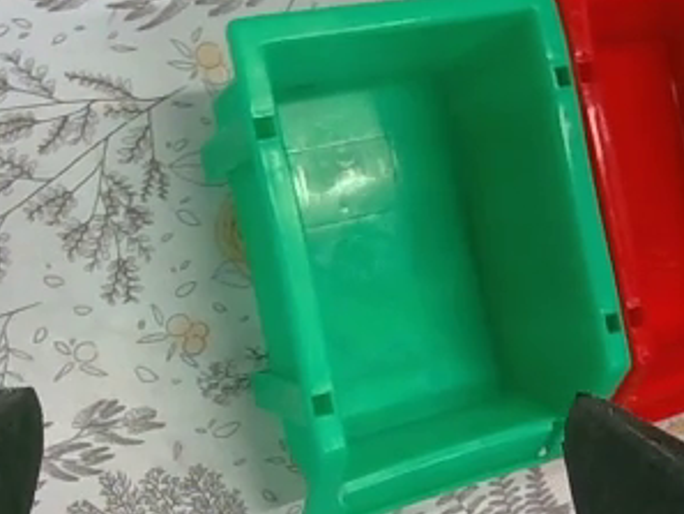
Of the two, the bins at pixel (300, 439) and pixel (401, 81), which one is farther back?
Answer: I'd go with pixel (401, 81).
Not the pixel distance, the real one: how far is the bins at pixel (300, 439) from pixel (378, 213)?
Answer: Roughly 11.4 cm.
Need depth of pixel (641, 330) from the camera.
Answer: Pixel (641, 330) sits about 32.8 cm away.
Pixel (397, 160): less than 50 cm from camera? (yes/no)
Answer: Yes.
